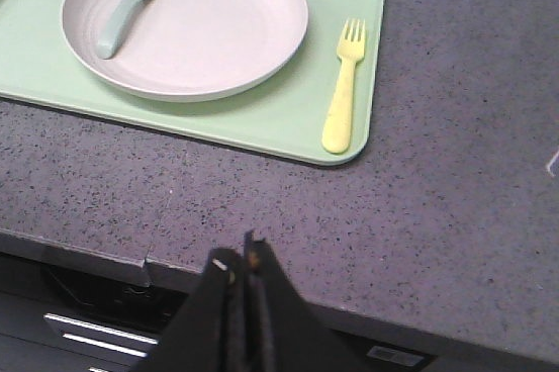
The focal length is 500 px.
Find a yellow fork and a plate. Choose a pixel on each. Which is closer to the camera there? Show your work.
Yellow fork: at (338, 128), depth ≈ 40.0 cm
Plate: at (225, 23), depth ≈ 48.9 cm
Comparison: 40.0 < 48.9
Closer: yellow fork
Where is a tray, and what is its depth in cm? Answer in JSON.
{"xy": [9, 53], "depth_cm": 45.9}
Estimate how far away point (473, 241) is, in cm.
35.5
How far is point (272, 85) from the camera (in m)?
0.44
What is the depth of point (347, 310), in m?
0.32
